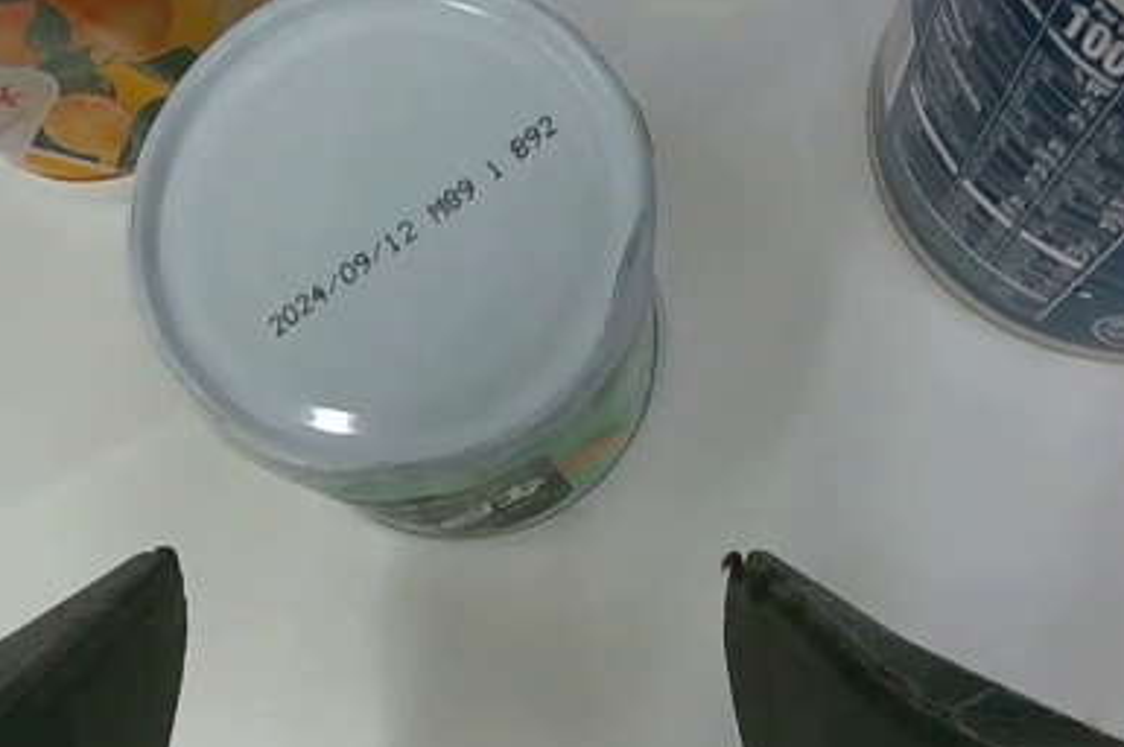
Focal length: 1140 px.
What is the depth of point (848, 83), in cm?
20.0
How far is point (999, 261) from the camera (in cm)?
16.8
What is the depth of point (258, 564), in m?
0.201
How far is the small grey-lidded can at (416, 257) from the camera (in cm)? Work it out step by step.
Real span ≈ 6.3 cm
Opposite edges: (133, 264), (655, 252)
Span in the image = √((655 - 133)² + (264 - 252)²) = 522 px
Depth = focal length × real span / span in the image = 1140 × 6.3 / 522 = 13.8 cm
